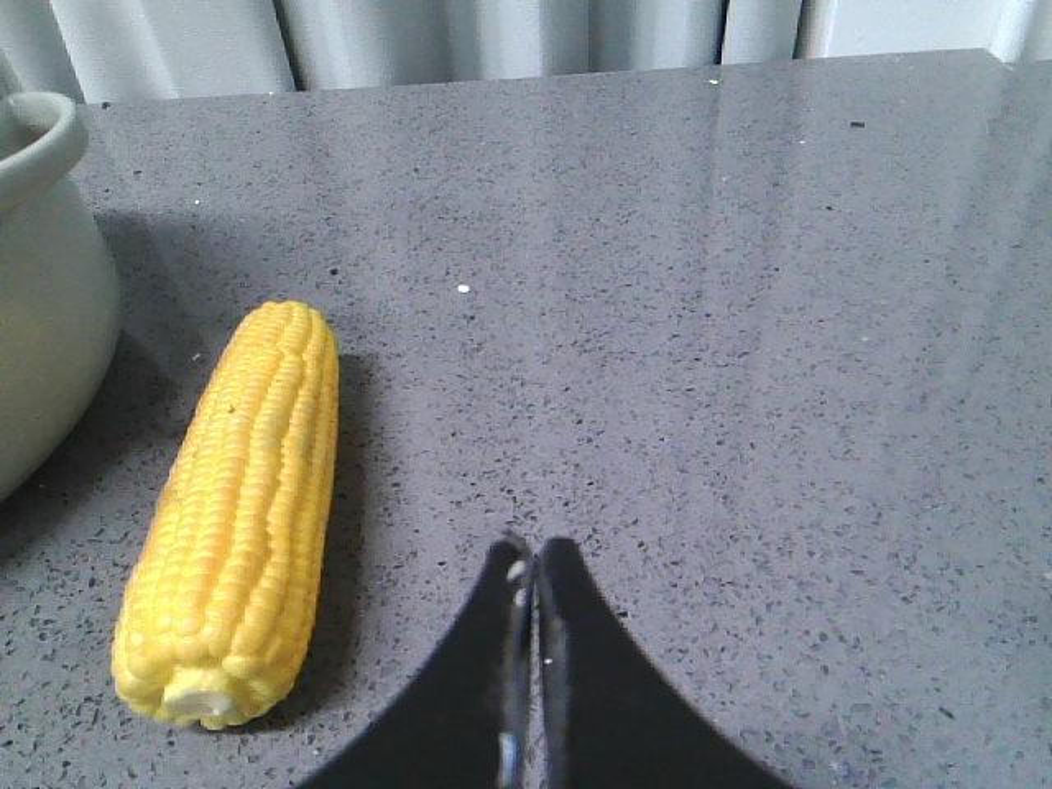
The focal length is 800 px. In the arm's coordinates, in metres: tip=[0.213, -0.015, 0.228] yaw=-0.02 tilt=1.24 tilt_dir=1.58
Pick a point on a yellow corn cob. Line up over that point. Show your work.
Yellow corn cob: at (221, 595)
Spot straight below the gripper: below the image
Gap right in the image ≈ -0.083 m
Gap up in the image ≈ 0.052 m
Image right, in the arm's axes = (cos(yaw), sin(yaw)) = (cos(-0.02), sin(-0.02)) = (1.000, -0.020)
Image up, in the arm's axes = (-sin(yaw), cos(yaw)) = (0.020, 1.000)
Move = gap right * image right + gap up * image up = -0.083 * (1.000, -0.020) + 0.052 * (0.020, 1.000) = (-0.082, 0.054) m
Goal = tip + move = (0.213, -0.015) + (-0.082, 0.054) = (0.131, 0.039) m
Length of the move = sqrt((-0.082)^2 + 0.054^2) = 0.098 m
Lined up before the move (within 0.02 m)? 0.098 >= 0.02, so no
